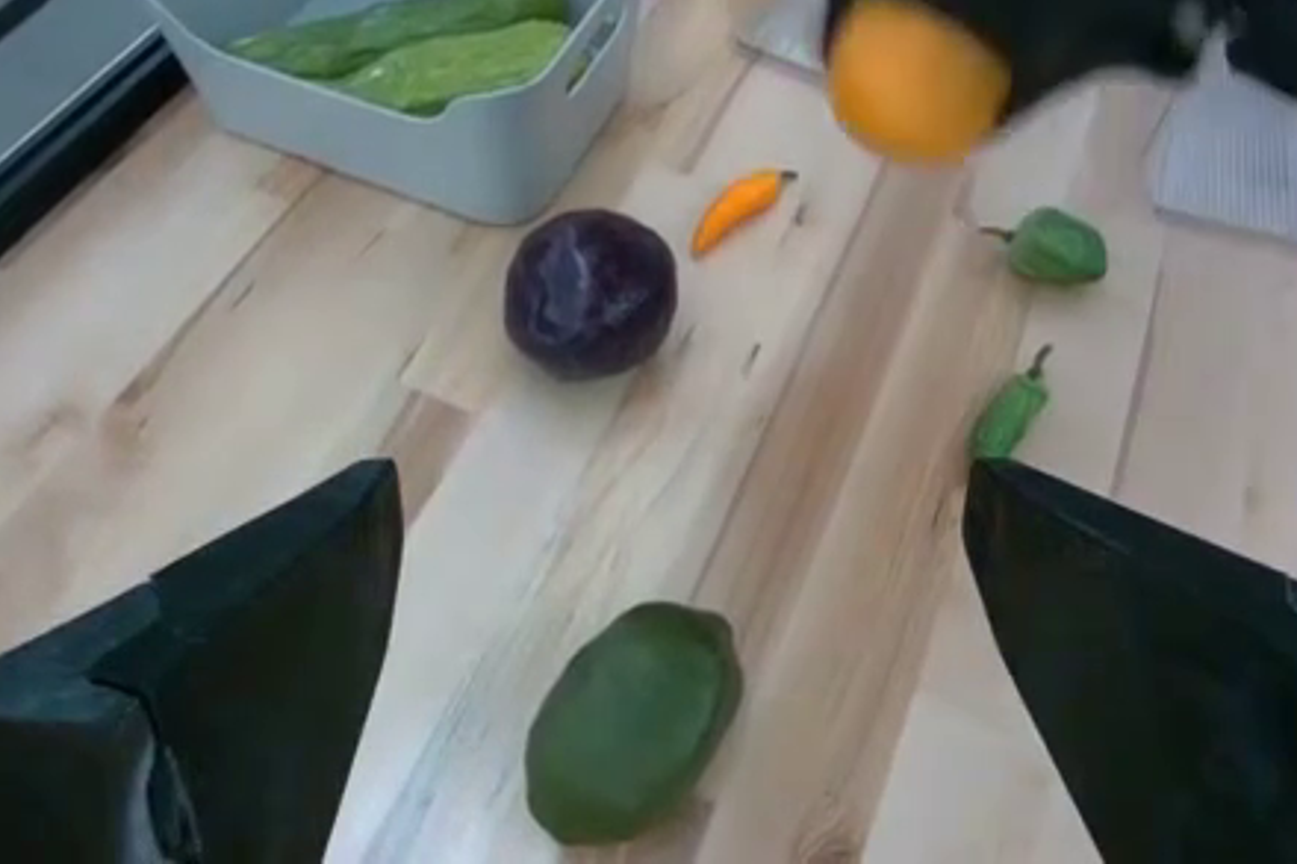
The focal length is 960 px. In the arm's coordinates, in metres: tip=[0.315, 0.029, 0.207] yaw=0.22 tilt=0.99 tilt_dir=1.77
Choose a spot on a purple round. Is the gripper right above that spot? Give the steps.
Purple round: pixel (588, 287)
Spot straight below the gripper: (621, 819)
Offset right in the picture ≈ -0.009 m
Offset up in the picture ≈ 0.164 m
Picture right, in the arm's axes = (cos(yaw), sin(yaw)) = (cos(0.22), sin(0.22)) = (0.976, 0.218)
Picture up, in the arm's axes = (-sin(yaw), cos(yaw)) = (-0.218, 0.976)
Move = offset right * picture right + offset up * picture up = -0.009 * (0.976, 0.218) + 0.164 * (-0.218, 0.976) = (-0.045, 0.158) m
New position = tip + move = (0.315, 0.029) + (-0.045, 0.158) = (0.270, 0.187) m
Distance to move = sqrt((-0.045)^2 + 0.158^2) = 0.164 m
Lined up (within 0.02 m)? 0.164 >= 0.02, so no
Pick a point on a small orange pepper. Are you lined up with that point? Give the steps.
Small orange pepper: pixel (744, 201)
Spot straight below the gripper: (621, 819)
Offset right in the picture ≈ 0.057 m
Offset up in the picture ≈ 0.241 m
Picture right, in the arm's axes = (cos(yaw), sin(yaw)) = (cos(0.22), sin(0.22)) = (0.976, 0.218)
Picture up, in the arm's axes = (-sin(yaw), cos(yaw)) = (-0.218, 0.976)
Move = offset right * picture right + offset up * picture up = 0.057 * (0.976, 0.218) + 0.241 * (-0.218, 0.976) = (0.003, 0.248) m
New position = tip + move = (0.315, 0.029) + (0.003, 0.248) = (0.318, 0.277) m
Distance to move = sqrt(0.003^2 + 0.248^2) = 0.248 m
Lined up (within 0.02 m)? 0.248 >= 0.02, so no
